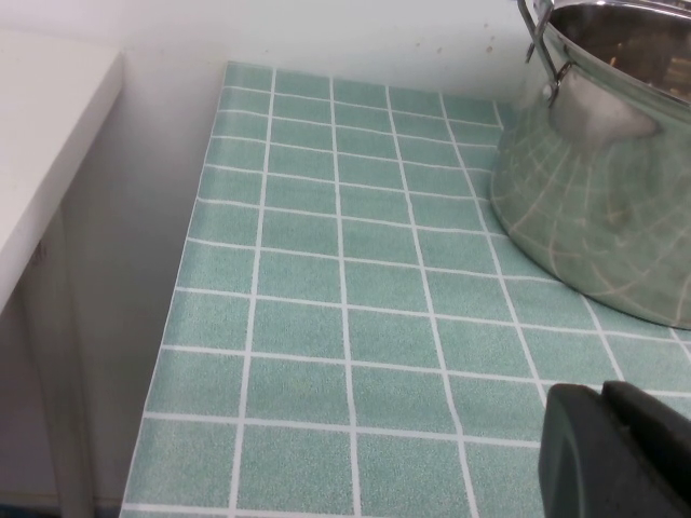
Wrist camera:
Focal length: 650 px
**Estimate the distance from the camera to the spot at (365, 168). In mm, please.**
approximately 454 millimeters

**I need the depth offset of the spot at (503, 281) relative to the spot at (212, 450), please. In mm, please.**
approximately 119 millimeters

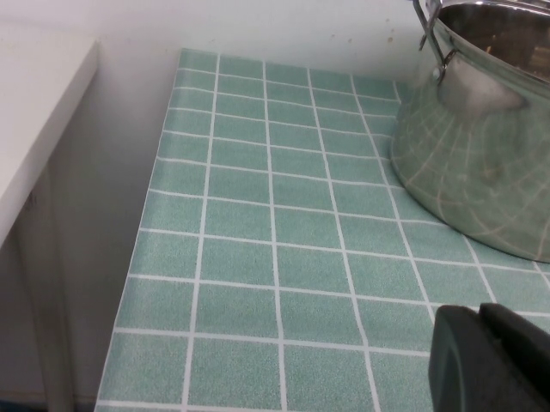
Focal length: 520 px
**Estimate the distance from the camera to the white cabinet located at (34, 112). In mm, please.**
approximately 414 millimeters

**I need the depth offset of the pot located at (481, 154) relative to the spot at (259, 296), please. In mm, please.**
approximately 47 millimeters

